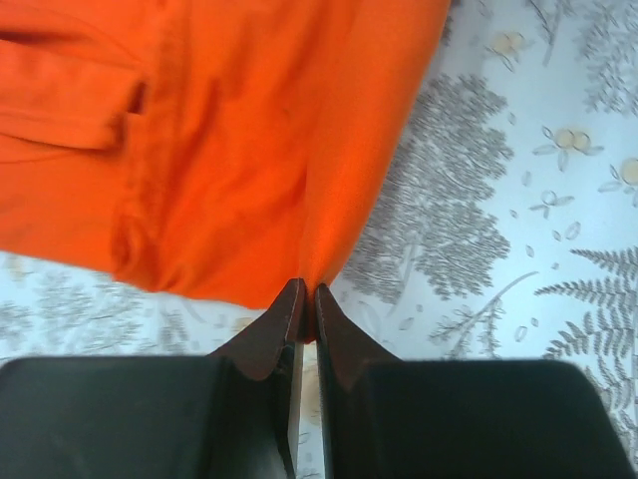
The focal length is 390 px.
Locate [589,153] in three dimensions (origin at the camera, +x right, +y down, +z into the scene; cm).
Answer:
(14.4, -4.6, 20.0)

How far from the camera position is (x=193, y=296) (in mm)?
228

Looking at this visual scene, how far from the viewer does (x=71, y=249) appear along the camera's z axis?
9.38 inches

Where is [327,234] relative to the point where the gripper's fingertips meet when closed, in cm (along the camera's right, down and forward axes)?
(0.8, -2.2, 0.3)

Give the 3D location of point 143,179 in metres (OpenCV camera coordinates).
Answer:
(-0.093, -0.035, 0.215)

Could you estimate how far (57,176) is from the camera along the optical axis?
9.22 inches

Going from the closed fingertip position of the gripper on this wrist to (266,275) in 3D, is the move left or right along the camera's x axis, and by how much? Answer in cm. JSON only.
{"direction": "left", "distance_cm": 2.3}

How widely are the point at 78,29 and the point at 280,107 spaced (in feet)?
0.452

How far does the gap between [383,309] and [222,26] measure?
7.19 inches

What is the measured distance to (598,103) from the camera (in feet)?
0.653

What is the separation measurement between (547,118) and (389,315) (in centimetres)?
13.4

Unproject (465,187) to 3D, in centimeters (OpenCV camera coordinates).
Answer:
(8.3, -3.0, 20.9)

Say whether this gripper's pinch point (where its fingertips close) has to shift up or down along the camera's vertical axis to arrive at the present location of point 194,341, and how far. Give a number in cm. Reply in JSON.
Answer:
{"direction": "down", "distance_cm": 4.1}

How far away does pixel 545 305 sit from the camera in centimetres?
20.3

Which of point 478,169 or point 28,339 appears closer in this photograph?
point 478,169

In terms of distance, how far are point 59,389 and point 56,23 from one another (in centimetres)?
28.5

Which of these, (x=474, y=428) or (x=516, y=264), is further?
(x=516, y=264)

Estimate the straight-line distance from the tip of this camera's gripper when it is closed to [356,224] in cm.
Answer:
3.5

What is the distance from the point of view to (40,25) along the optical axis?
237mm

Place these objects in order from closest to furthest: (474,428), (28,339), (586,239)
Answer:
(474,428), (586,239), (28,339)

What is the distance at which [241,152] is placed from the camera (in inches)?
8.66

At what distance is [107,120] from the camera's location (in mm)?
212

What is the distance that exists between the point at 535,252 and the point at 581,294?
0.031 meters

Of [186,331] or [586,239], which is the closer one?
[586,239]

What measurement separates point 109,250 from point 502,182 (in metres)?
0.226

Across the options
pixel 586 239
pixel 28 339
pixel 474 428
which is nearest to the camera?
pixel 474 428

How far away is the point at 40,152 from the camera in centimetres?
23.6
